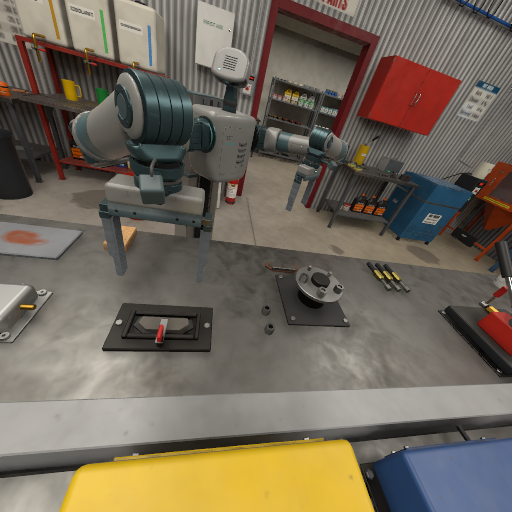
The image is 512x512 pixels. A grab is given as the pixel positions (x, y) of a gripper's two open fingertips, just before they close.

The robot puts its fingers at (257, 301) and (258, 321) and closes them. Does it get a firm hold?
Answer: No

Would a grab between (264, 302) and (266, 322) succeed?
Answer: Yes

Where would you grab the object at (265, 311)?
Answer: [[258, 308], [273, 315]]

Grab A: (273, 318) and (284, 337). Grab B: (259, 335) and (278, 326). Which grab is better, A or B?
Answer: B

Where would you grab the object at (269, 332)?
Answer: [[261, 326], [277, 335]]

